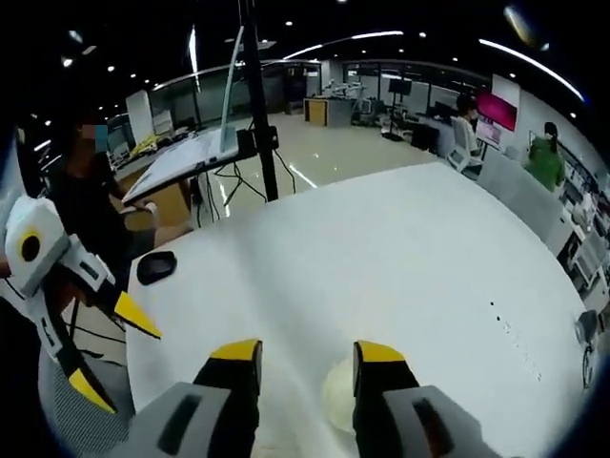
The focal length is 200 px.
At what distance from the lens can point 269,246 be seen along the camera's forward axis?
367 mm

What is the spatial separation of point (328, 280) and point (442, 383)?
0.24 metres

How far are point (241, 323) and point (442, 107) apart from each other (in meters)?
4.60

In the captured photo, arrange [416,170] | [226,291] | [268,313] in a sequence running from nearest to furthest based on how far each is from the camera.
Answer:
[268,313] < [226,291] < [416,170]

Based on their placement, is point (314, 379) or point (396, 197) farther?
point (396, 197)

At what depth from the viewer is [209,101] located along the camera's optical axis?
3.91 m

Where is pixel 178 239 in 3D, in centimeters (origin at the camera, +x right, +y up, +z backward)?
(-28.9, 1.1, -39.1)

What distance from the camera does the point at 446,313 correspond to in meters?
0.25

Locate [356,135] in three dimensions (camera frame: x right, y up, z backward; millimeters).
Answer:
(1044, 2221, -3564)

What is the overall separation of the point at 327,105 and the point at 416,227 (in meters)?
4.37

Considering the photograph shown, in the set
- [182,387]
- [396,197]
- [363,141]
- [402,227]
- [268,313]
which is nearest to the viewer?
[182,387]

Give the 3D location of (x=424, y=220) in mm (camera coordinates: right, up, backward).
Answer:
(282, 57, -413)

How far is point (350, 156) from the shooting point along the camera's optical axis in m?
2.67

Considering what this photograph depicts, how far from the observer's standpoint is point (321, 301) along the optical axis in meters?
0.28

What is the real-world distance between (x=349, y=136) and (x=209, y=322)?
13.256ft

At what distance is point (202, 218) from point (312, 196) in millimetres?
1485

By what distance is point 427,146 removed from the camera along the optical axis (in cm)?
300.0

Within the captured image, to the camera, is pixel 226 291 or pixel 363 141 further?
pixel 363 141

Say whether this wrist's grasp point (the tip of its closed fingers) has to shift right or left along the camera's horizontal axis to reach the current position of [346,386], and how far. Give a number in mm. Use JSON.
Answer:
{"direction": "right", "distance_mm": 22}

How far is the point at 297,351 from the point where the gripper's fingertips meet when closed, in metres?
0.13

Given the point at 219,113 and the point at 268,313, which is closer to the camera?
the point at 268,313

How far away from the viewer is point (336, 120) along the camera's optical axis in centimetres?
389.2

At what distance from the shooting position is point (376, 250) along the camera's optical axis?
35.3 cm

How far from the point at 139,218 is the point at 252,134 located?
160.8 centimetres

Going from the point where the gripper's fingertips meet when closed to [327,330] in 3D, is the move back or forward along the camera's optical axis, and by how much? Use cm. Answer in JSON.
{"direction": "forward", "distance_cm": 12.4}

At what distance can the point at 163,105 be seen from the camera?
338.9 cm

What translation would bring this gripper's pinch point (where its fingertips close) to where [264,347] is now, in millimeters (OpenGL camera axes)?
(-65, -79, -107)
